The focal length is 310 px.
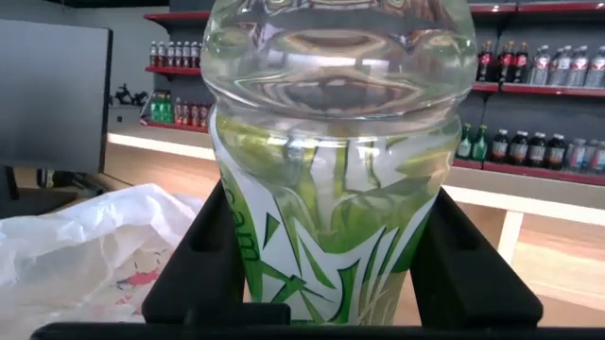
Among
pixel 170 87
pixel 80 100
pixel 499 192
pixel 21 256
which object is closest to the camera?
pixel 21 256

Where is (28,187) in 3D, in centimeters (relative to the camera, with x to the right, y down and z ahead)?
(-66.4, 4.3, 74.8)

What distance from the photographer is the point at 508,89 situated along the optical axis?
4.834ft

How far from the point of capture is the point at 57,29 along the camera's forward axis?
2.009ft

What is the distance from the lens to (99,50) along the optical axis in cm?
60.0

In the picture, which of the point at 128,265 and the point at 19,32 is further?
the point at 19,32

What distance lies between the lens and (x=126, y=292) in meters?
0.42

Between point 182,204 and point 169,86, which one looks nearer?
point 182,204

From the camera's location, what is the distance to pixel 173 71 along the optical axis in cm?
195.1

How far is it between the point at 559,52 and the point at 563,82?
0.14 metres

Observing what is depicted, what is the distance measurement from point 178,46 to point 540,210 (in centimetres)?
209.3

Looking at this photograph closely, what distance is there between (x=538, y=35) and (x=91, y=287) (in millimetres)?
1894

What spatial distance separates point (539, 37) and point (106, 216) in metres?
1.84

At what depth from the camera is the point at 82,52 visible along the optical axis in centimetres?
60.3

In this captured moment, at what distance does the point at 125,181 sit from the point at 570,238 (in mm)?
901

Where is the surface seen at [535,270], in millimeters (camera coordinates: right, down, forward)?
(351, 151, 459)

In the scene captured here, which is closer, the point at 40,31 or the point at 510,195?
the point at 510,195

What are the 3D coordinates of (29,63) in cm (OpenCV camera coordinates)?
(-54.5, -21.3, 61.6)

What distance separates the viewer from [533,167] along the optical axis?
1560mm

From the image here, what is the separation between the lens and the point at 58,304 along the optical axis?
1.213 feet

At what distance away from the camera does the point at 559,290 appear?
45.4cm

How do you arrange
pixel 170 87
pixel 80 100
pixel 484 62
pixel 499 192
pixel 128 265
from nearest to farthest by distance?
pixel 499 192
pixel 128 265
pixel 80 100
pixel 484 62
pixel 170 87

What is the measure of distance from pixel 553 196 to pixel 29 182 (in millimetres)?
1067
